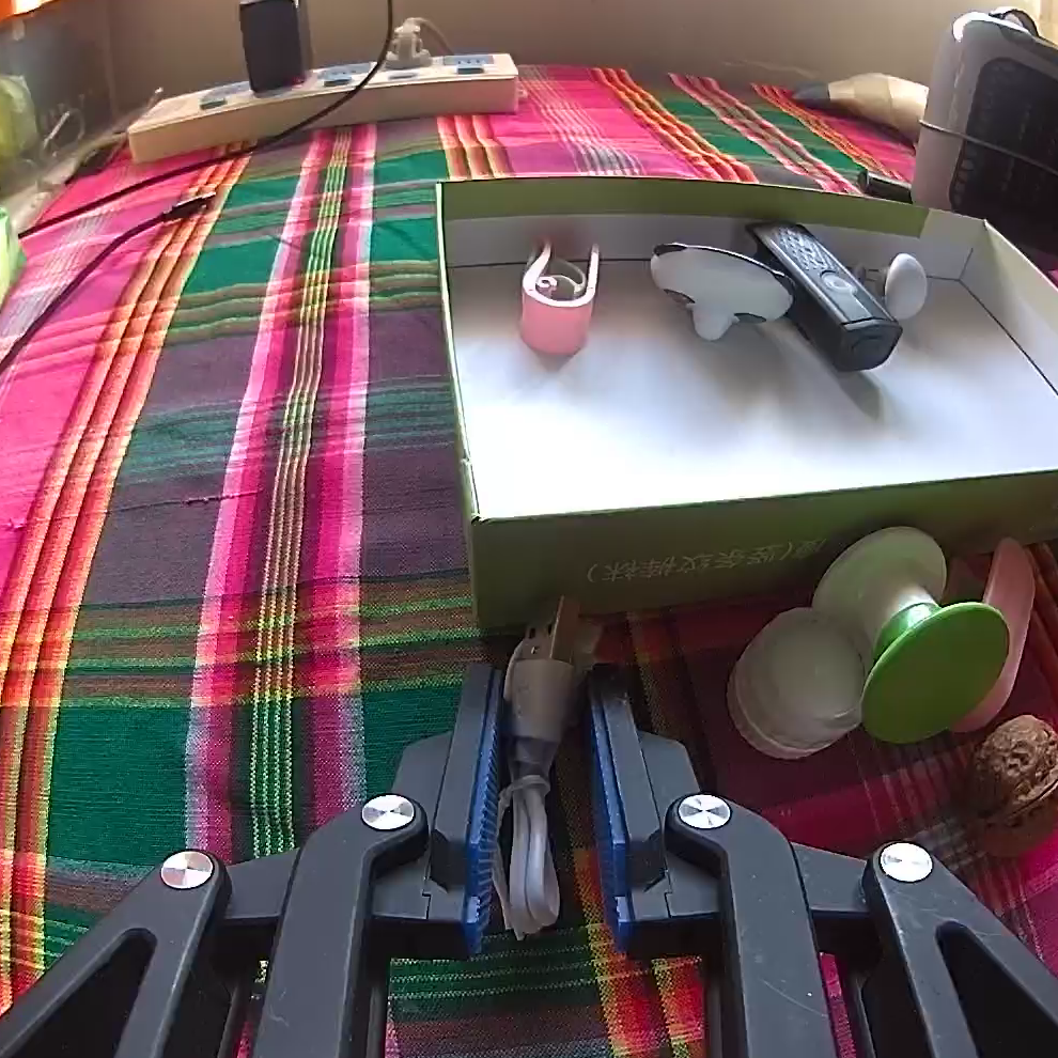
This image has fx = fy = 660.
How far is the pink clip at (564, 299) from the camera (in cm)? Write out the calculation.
Real span ≈ 2.0 cm
Opposite edges: (523, 296), (592, 302)
Apparent span = √((592 - 523)² + (302 - 296)²) = 69 px
Depth = focal length × real span / apparent span = 660 × 2.0 / 69 = 19.1 cm
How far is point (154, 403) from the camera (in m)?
0.18
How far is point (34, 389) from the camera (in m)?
0.18
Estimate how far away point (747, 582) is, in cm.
13.6
